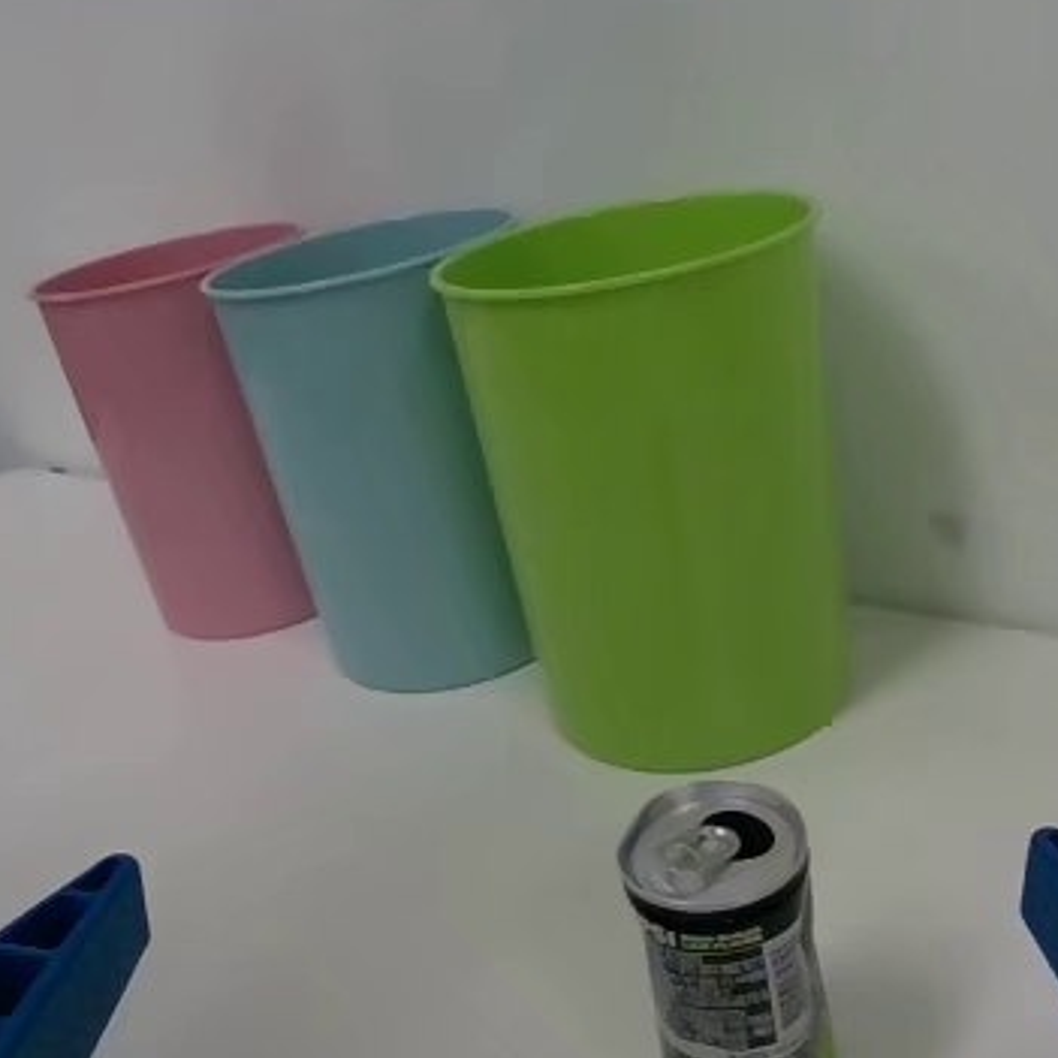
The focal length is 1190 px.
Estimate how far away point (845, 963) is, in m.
0.41
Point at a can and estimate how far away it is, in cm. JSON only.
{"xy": [730, 1020], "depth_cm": 31.5}
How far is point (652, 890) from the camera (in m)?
0.31
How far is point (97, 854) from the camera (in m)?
0.54
